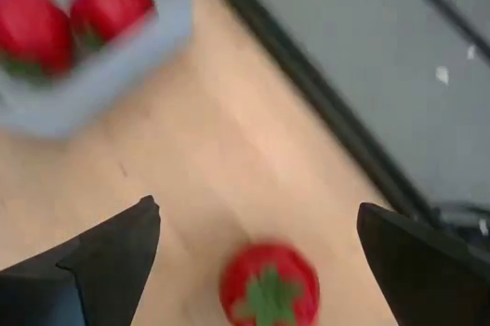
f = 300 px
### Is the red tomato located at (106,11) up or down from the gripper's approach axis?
Up.

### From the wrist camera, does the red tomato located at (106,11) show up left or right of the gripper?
Left.

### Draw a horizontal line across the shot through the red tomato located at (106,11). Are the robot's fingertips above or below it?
Below.

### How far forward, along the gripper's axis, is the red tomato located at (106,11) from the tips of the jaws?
5.6 inches.

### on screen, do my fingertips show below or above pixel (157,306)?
Above.

